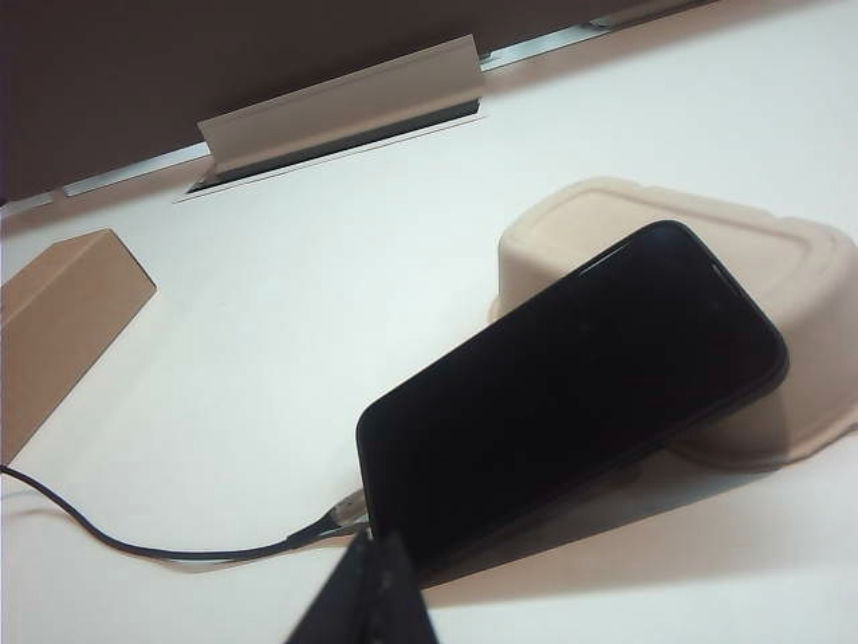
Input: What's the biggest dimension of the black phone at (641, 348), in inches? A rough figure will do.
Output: 6 inches
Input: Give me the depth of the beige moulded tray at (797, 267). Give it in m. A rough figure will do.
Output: 0.23 meters
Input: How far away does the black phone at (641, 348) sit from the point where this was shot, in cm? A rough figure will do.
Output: 22 centimeters
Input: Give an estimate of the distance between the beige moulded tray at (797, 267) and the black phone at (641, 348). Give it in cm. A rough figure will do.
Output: 7 centimeters
